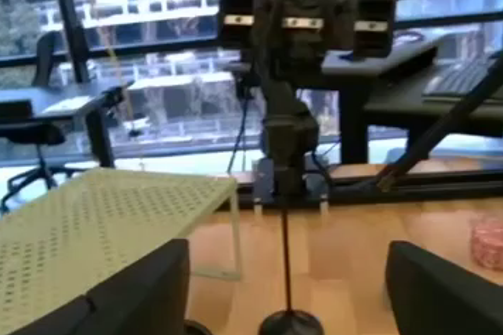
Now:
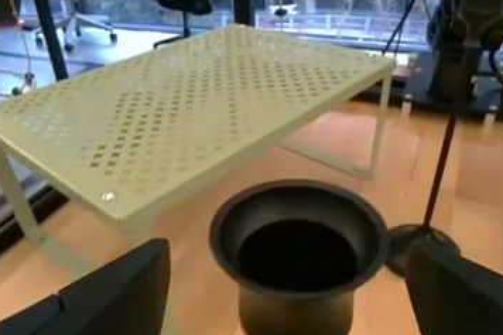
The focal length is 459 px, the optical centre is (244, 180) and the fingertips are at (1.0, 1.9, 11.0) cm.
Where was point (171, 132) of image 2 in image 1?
[42, 281]
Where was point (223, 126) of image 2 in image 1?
[99, 267]
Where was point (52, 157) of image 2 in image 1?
out of view
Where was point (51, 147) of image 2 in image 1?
out of view
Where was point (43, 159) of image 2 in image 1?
out of view
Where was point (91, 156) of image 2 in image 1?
out of view
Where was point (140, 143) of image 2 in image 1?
[13, 298]
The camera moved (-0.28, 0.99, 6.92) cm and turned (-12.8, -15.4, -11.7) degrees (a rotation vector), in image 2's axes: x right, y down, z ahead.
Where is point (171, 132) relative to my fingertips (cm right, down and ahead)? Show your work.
Same point in image 1: (42, 281)
Lens distortion: small, but there's too little parallax to triangulate reliably
Estimated depth ≈ 33.4 cm
Right of the camera = (x - centre x) · depth / focal length = (171 - 244) · 33.4 / 459 = -5.3 cm
Down from the camera = (y - centre y) · depth / focal length = (132 - 180) · 33.4 / 459 = -3.5 cm
From the fingertips = (right, down, depth) - fingertips = (-5.3, -3.5, 33.4) - (1.0, 1.9, 11.0) = (-6.3, -5.4, 22.4) cm
Between the fingers? no
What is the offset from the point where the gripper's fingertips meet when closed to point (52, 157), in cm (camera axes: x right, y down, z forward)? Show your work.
Same point in image 1: out of view, so can't triangulate
Estimated depth ≈ 30.9 cm
Right of the camera = (x - centre x) · depth / focal length = (52 - 244) · 30.9 / 459 = -12.9 cm
Down from the camera = (y - centre y) · depth / focal length = (157 - 180) · 30.9 / 459 = -1.5 cm
From the fingertips = (right, down, depth) - fingertips = (-12.9, -1.5, 30.9) - (1.0, 1.9, 11.0) = (-13.9, -3.4, 19.9) cm
Between the fingers? no
